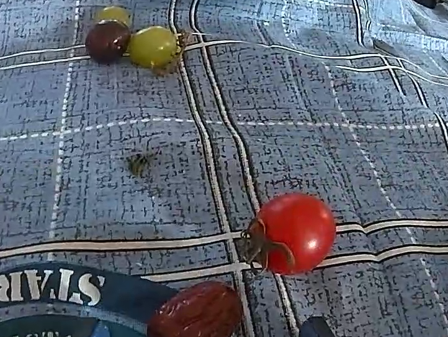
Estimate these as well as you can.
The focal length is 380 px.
If this photo were printed on thin paper and viewed through the back against a light, would the red tomato at (292, 230) appear to the right or left of the dark brown date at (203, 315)?
a) right
b) left
b
Pushing the red tomato at (292, 230) from its left side in the image, would it travel toward the edge or the middle of the photo?
a) the edge
b) the middle
a
If this photo were flipped upside down, would the red tomato at (292, 230) appear above the dark brown date?
a) no
b) yes
a
If a gradient fades the image to black at its top edge, which of the red tomato at (292, 230) or the dark brown date would be dimmed more?
a) the dark brown date
b) the red tomato
b
